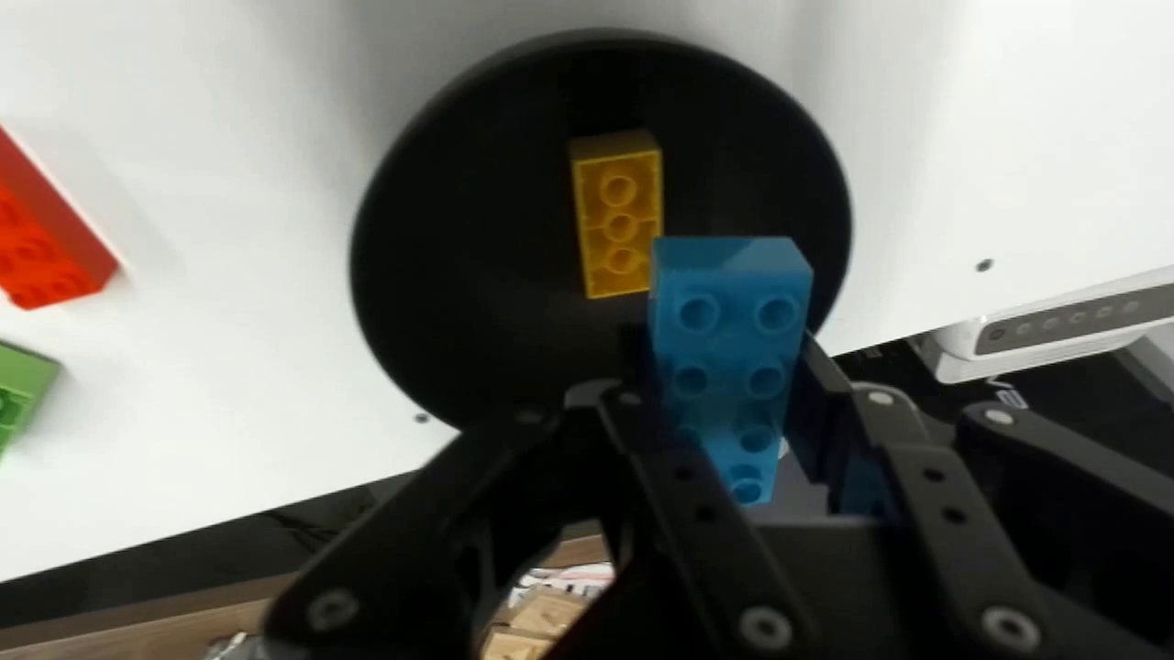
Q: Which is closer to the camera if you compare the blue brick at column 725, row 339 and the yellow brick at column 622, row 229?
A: The blue brick is closer to the camera.
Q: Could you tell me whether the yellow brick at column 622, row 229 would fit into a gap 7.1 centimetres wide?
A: yes
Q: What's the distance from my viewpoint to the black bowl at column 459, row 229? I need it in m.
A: 0.262 metres or so.
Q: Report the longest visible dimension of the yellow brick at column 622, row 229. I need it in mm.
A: Best guess, 62 millimetres.
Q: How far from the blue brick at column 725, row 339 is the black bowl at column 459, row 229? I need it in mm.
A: I'd say 148 millimetres.
